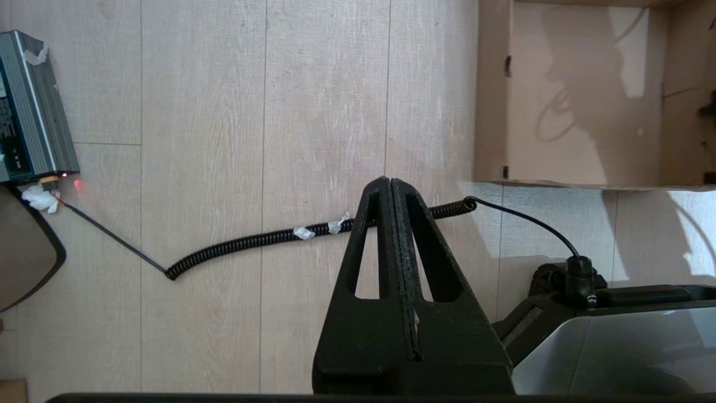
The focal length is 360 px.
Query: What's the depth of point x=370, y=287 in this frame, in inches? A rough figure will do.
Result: 25 inches.
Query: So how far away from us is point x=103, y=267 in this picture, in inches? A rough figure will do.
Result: 24 inches.
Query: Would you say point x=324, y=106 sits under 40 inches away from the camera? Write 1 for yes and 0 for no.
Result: 1
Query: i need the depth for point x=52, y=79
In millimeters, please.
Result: 584 millimeters.
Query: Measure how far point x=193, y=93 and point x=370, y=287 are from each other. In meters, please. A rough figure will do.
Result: 0.44 meters.
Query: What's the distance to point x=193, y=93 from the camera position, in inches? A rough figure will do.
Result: 24 inches.
